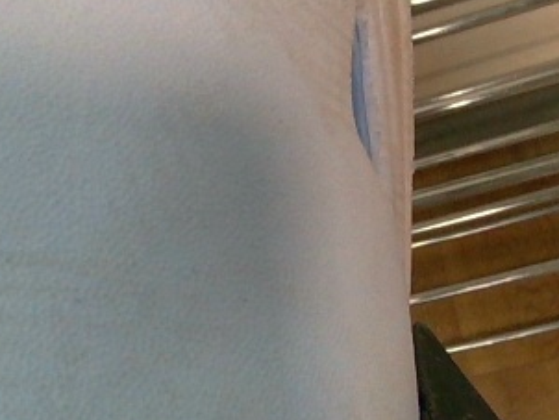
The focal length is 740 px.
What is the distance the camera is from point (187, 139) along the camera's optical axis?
6.5 cm

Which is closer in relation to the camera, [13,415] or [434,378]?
[13,415]

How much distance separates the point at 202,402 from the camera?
63 mm

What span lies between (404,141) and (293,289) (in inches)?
1.27

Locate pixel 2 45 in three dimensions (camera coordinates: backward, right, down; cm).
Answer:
(-6.3, -2.3, -1.4)

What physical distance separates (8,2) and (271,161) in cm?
2.6

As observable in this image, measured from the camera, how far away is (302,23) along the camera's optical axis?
0.073 metres

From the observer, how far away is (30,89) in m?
0.063

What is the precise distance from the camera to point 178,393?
0.062 m

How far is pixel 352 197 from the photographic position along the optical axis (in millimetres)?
74

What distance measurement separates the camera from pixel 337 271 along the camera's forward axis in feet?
0.231

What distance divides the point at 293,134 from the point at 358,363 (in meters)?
0.023

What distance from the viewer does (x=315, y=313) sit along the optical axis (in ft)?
0.223

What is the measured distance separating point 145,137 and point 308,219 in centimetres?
1.7

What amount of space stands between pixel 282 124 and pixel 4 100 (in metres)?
0.024

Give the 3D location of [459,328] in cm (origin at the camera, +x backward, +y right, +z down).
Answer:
(-64.5, 16.0, 10.4)

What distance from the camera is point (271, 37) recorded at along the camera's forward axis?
0.230ft

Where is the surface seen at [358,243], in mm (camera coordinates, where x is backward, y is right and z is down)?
(-74, 8, 3)
